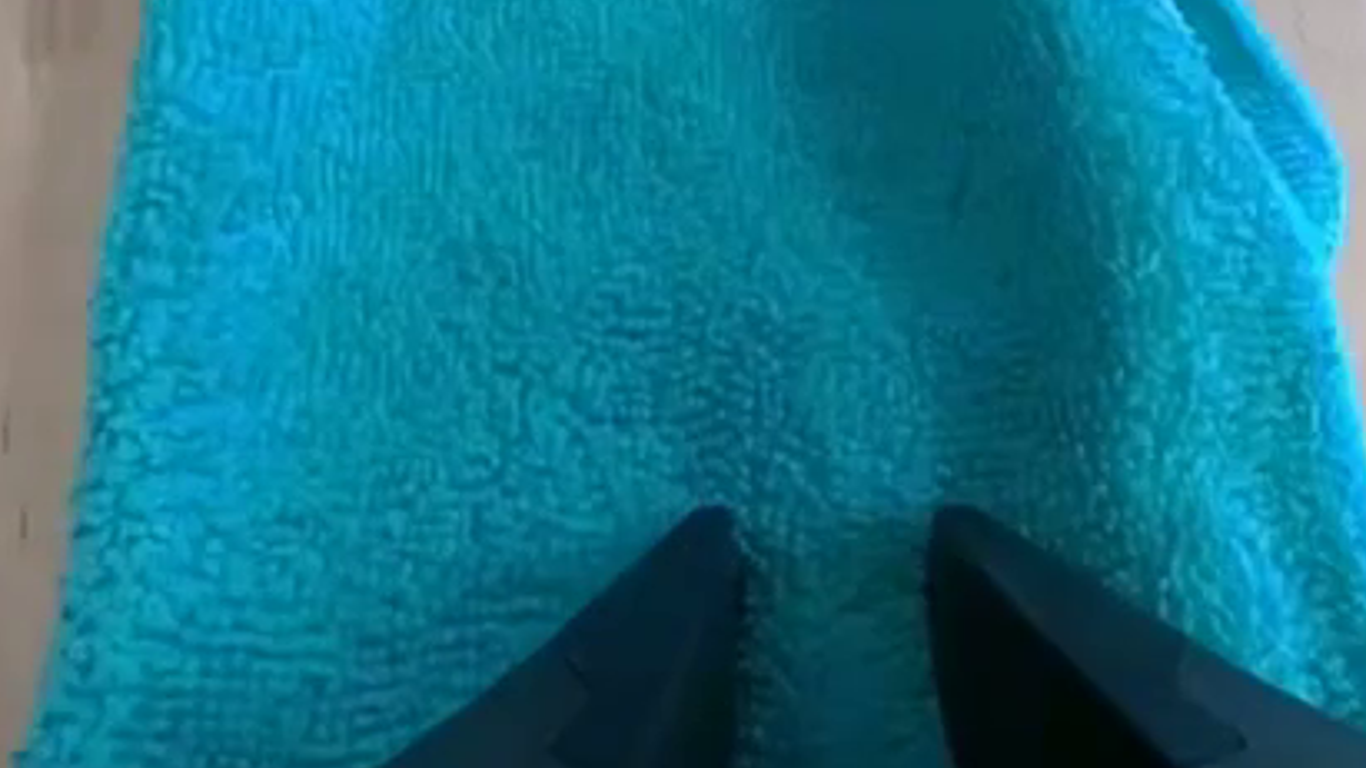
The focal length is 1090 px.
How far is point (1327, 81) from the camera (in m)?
0.153
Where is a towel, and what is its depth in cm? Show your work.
Pixel: (726, 267)
Opposite edges: (94, 365), (1347, 365)
Apparent size = 1347 − 94 = 1253 px
Real size ≈ 13.6 cm
Distance from the camera = focal length × real size ÷ apparent size = 1090 × 13.6 ÷ 1253 = 11.8 cm
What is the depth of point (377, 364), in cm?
11.7
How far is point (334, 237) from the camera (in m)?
0.123
